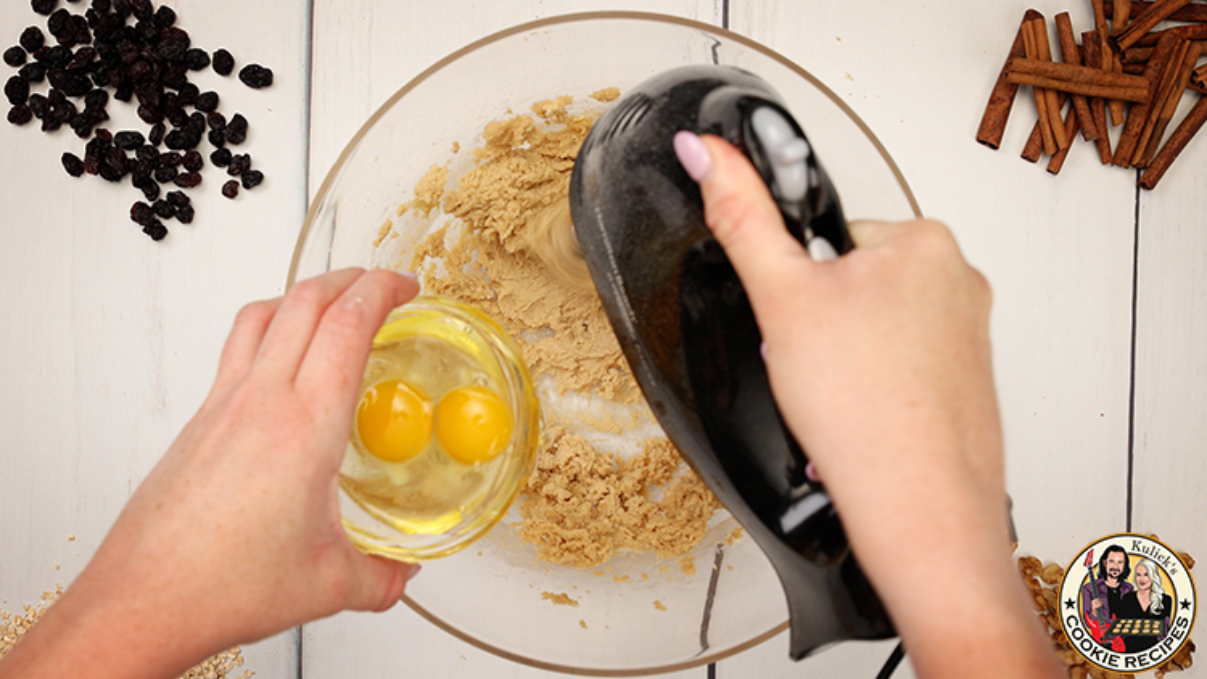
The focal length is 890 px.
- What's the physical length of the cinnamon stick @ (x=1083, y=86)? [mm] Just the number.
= 67
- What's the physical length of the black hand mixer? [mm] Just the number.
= 187
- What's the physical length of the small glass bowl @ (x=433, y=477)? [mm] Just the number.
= 98
